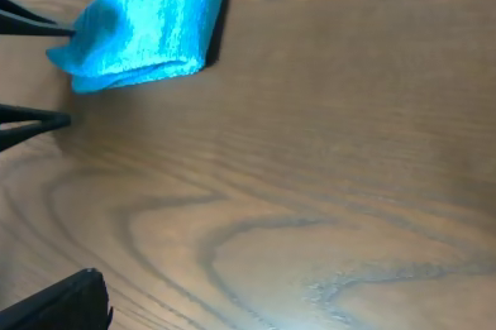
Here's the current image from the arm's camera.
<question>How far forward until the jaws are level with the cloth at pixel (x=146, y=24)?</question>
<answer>30.8 centimetres.</answer>
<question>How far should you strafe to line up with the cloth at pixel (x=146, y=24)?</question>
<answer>14.1 centimetres left.</answer>
